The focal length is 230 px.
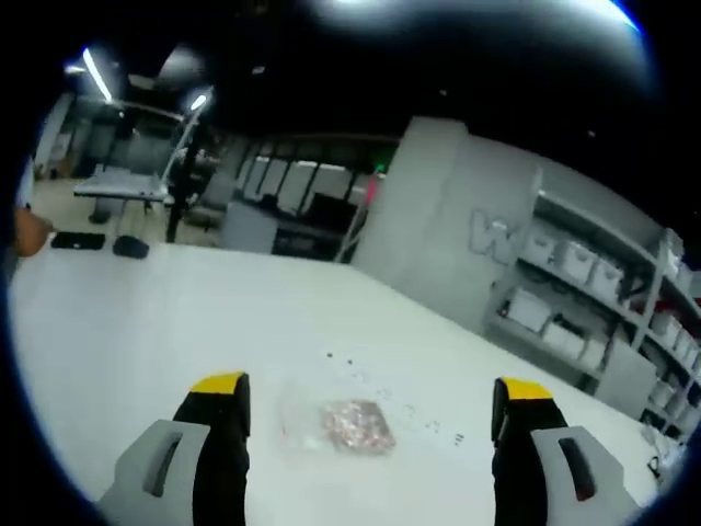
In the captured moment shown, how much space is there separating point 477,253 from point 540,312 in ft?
3.217

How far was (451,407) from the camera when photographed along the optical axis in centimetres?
31.2

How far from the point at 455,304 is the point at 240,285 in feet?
7.827

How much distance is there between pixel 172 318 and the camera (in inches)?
9.49

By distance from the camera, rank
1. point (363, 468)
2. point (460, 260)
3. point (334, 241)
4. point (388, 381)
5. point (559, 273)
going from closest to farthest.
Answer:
1. point (363, 468)
2. point (388, 381)
3. point (559, 273)
4. point (460, 260)
5. point (334, 241)

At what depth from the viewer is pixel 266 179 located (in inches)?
167.57

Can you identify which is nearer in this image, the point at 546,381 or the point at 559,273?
the point at 546,381

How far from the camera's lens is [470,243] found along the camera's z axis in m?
2.420

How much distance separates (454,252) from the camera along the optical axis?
249.9 cm

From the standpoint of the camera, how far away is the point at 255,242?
2.119 meters

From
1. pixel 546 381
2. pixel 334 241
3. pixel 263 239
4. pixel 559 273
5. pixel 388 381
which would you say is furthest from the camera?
pixel 334 241

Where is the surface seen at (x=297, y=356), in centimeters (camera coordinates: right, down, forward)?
(-9.7, 12.3, 31.1)

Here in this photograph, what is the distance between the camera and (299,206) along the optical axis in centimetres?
390.0

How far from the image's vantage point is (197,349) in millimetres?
223

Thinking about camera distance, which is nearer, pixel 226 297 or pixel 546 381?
pixel 226 297

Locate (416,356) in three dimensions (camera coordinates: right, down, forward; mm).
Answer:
(109, 177, 455)

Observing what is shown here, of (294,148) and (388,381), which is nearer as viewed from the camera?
(388,381)

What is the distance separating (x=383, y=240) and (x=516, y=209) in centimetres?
164.3

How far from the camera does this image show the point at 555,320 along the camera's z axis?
1812 mm

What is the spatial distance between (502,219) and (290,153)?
12.865 ft

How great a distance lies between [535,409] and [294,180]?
4486mm

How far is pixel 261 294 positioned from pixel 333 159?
374.8 cm

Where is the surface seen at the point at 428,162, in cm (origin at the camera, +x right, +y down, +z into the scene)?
(79.6, -134.6, 257.8)
